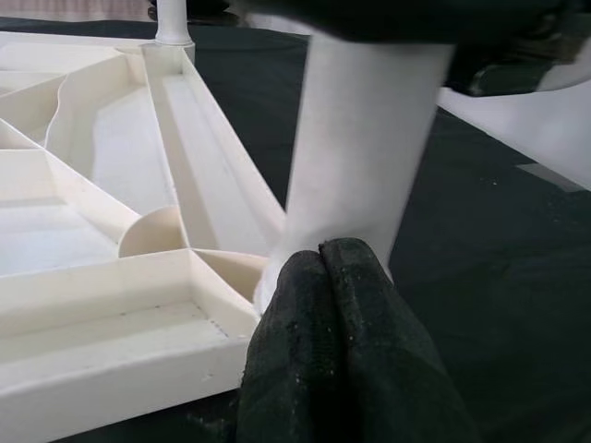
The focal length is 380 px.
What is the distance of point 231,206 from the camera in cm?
23.0

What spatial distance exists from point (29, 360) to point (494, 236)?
0.28 metres

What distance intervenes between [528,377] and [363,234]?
145 mm

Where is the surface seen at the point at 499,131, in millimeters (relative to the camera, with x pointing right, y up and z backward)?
(264, 115, -489)

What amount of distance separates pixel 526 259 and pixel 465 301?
0.08 m

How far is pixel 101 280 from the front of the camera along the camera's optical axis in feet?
0.49

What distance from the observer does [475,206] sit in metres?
0.31

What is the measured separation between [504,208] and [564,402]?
17.8 cm

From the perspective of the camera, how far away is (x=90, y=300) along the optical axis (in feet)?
0.49

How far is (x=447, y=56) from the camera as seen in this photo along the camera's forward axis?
0.08 meters

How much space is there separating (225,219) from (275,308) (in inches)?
6.00

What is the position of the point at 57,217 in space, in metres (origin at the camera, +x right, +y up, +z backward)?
(-0.136, 0.001, -0.215)

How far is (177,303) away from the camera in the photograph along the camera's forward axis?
0.543 ft

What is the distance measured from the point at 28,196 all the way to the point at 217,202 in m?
0.11

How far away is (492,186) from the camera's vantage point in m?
0.35

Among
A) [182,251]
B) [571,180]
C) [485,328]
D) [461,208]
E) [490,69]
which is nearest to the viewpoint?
[490,69]

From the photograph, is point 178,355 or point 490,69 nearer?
point 490,69

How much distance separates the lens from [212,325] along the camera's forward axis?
15.6cm

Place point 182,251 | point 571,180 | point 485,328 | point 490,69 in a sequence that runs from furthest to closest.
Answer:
point 571,180 → point 485,328 → point 182,251 → point 490,69

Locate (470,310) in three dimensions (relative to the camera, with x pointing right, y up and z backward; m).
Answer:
(0.099, -0.052, -0.215)

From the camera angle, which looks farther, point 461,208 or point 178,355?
point 461,208

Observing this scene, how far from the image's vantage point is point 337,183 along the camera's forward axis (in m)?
0.09

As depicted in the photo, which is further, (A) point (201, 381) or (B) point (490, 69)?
(A) point (201, 381)
